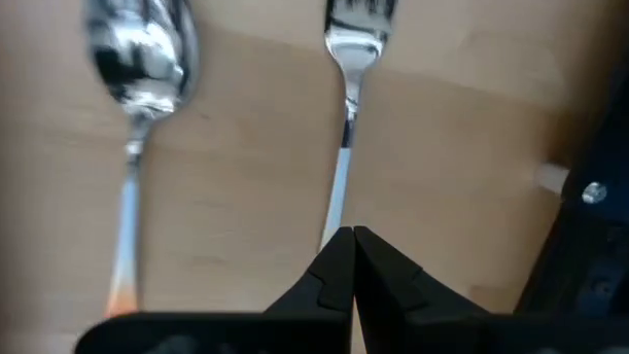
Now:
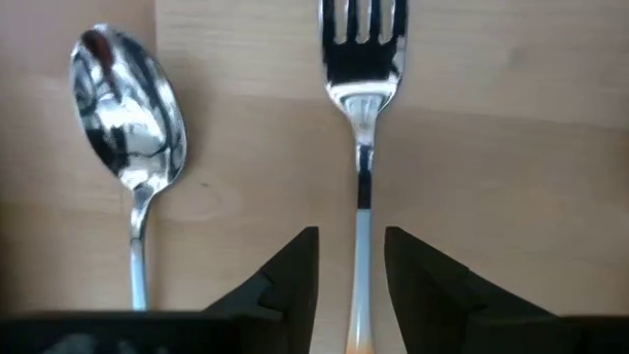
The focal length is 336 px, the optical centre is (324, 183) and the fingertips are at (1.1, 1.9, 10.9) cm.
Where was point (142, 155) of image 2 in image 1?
[152, 82]
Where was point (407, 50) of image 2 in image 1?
[394, 19]
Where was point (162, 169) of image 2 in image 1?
[169, 97]
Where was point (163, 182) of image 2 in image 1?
[167, 110]
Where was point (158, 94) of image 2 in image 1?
[182, 22]
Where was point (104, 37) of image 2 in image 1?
out of view
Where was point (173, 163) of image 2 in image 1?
[182, 92]
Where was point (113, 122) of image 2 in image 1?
[133, 44]
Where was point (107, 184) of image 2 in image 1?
[100, 106]
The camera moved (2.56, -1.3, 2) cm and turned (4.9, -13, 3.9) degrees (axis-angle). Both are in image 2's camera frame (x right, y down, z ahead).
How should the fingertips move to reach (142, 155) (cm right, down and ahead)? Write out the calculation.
Match in image 1: (152, 82)
Lens distortion: small
With the camera's turn undone = (152, 82) rotated by (-4.9, 13, -3.9) degrees = (237, 128)
Shift in x = 237 - 142 = 95 px
Pixels from centre = 237 - 324 = -87 px
Depth = (focal length * move right - pixels from centre * move ahead) / shift = (336 * 2.56 - (-87) * 2) / 95 = (860.16 - (-174)) / 95 = 1034.16 / 95 = 10.9 cm
Right of the camera = (x - centre x) * depth / focal length = (142 - 324) * 10.9 / 336 = -5.9 cm
Down from the camera = (y - centre y) * depth / focal length = (155 - 183) * 10.9 / 336 = -0.9 cm
From the fingertips = (right, down, depth) - fingertips = (-5.9, -0.9, 10.9) - (1.1, 1.9, 10.9) = (-7.0, -2.8, 0.0) cm
Between the fingers? no
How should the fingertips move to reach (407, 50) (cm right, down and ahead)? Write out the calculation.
Match in image 1: (394, 19)
Lens distortion: small
With the camera's turn undone = (394, 19) rotated by (-4.9, 13, -3.9) degrees = (463, 36)
Shift in x = 463 - 407 = 56 px
Pixels from centre = 463 - 324 = 139 px
Depth = (focal length * move right - pixels from centre * move ahead) / shift = (336 * 2.56 - 139 * 2) / 56 = (860.16 - 278) / 56 = 582.16 / 56 = 10.4 cm
Right of the camera = (x - centre x) * depth / focal length = (407 - 324) * 10.4 / 336 = 2.6 cm
Down from the camera = (y - centre y) * depth / focal length = (50 - 183) * 10.4 / 336 = -4.1 cm
From the fingertips = (right, down, depth) - fingertips = (2.6, -4.1, 10.4) - (1.1, 1.9, 10.9) = (1.5, -6.0, -0.5) cm
Between the fingers? no
